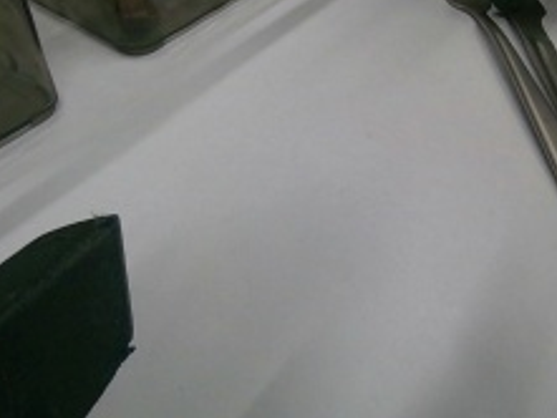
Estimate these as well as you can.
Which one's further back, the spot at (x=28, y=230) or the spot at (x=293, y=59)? The spot at (x=293, y=59), it's more distant.
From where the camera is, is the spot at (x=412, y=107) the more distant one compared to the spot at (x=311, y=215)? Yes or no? yes
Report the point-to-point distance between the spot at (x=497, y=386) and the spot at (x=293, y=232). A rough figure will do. Approximately 7cm.
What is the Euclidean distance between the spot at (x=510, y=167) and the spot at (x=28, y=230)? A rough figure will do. The distance is about 15cm.
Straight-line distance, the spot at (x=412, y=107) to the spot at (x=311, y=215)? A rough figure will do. Around 7cm.
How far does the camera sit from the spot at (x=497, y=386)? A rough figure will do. 14cm, roughly.
